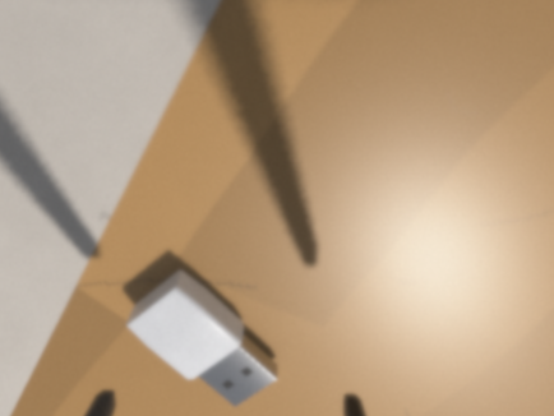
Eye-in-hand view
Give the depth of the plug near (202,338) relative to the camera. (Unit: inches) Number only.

4.7

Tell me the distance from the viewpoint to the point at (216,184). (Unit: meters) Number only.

0.111

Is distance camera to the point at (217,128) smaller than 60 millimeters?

No

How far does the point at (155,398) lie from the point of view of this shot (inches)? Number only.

5.3

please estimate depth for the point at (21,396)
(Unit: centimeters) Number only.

13.7

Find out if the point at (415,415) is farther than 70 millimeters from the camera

Yes

